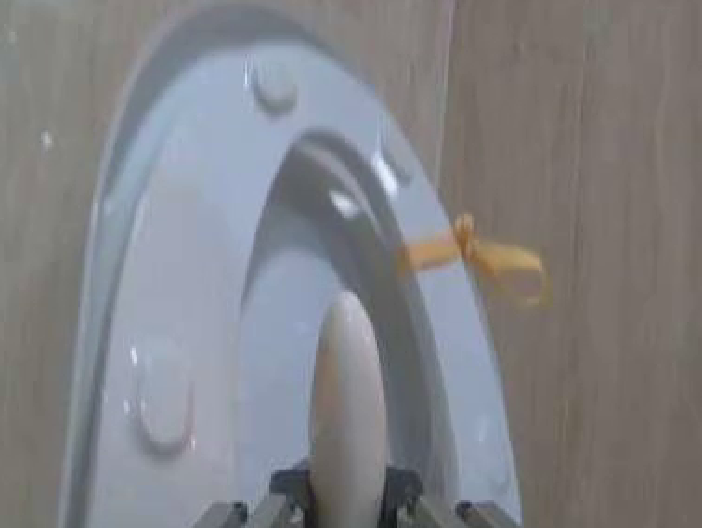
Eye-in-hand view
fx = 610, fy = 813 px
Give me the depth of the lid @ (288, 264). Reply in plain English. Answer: The distance between the lens and the lid @ (288, 264) is 48.4 cm.
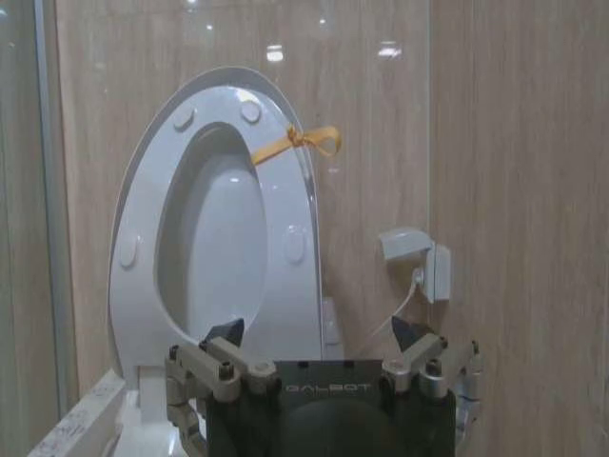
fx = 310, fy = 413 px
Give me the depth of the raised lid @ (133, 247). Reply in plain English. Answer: The distance between the lens and the raised lid @ (133, 247) is 53.9 cm.
